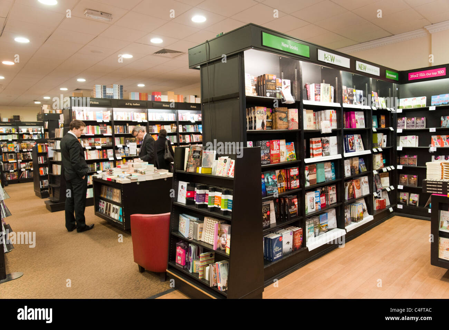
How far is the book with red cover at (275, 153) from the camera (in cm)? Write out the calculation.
Opposite edges: (274, 139), (275, 163)
True size ~ 28.7 cm
Size in the image = sqrt((275 - 274)**2 + (163 - 139)**2) = 24 px
Focal length ~ 280 px
Distance = focal length * true size / size in the image = 280 * 28.7 / 24 = 334.8 cm
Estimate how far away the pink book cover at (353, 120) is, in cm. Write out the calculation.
Opposite edges: (351, 111), (353, 128)
True size ~ 28.8 cm
Size in the image = sqrt((353 - 351)**2 + (128 - 111)**2) = 17 px
Distance = focal length * true size / size in the image = 280 * 28.8 / 17 = 474.4 cm
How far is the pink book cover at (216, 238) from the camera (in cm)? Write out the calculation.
Opposite edges: (216, 223), (215, 250)
True size ~ 26.2 cm
Size in the image = sqrt((216 - 215)**2 + (250 - 223)**2) = 27 px
Distance = focal length * true size / size in the image = 280 * 26.2 / 27 = 271.7 cm
